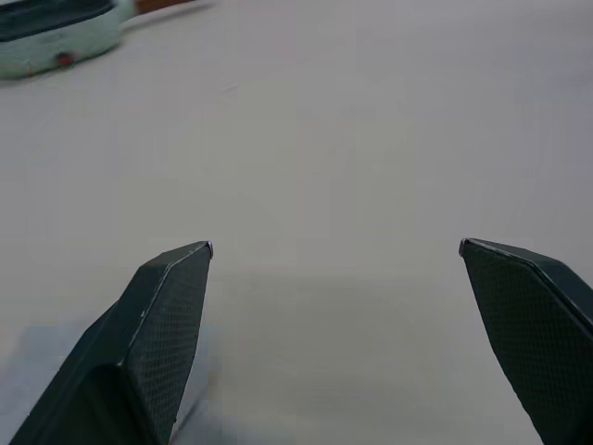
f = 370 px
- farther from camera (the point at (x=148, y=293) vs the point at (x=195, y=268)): The point at (x=195, y=268)
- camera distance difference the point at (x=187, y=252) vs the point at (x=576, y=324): 24 mm
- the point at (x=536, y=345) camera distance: 70 mm
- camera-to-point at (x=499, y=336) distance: 83 mm
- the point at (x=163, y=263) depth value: 75 mm
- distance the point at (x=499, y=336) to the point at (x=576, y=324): 22 mm
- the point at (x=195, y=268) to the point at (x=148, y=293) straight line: 23 mm
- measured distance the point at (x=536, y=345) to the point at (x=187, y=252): 76 mm
